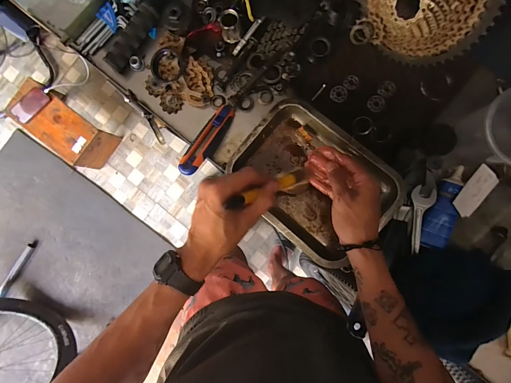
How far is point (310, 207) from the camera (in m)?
0.44
